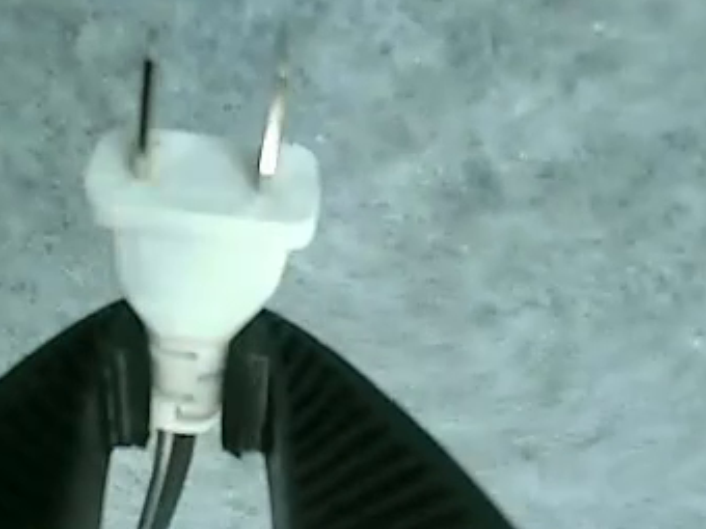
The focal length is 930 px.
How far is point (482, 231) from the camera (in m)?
0.17
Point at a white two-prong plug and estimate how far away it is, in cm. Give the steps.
Position in the image: (206, 220)
Endpoints: (86, 185), (276, 283)
Apparent size = √((276 - 86)² + (283 - 185)²) = 214 px
Actual size ≈ 2.5 cm
Distance = focal length · actual size / apparent size = 930 · 2.5 / 214 = 10.9 cm
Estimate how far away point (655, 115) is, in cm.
14.8
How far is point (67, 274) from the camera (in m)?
0.19
